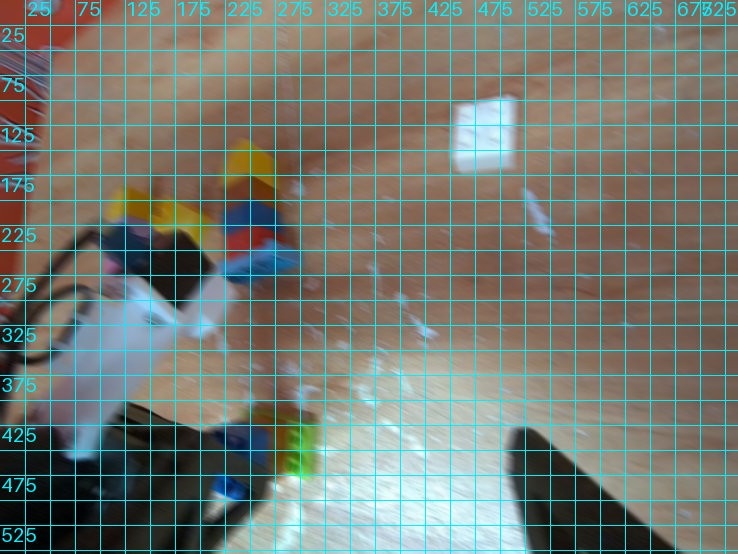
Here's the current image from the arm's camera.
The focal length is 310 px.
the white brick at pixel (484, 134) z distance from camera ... 177 mm
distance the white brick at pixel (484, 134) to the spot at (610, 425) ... 152 mm
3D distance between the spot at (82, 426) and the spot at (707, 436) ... 254 mm
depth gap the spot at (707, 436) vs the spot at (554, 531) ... 57 mm
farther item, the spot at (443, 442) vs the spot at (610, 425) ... The spot at (443, 442)
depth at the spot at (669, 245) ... 152 mm
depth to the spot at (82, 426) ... 114 mm
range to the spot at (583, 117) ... 175 mm
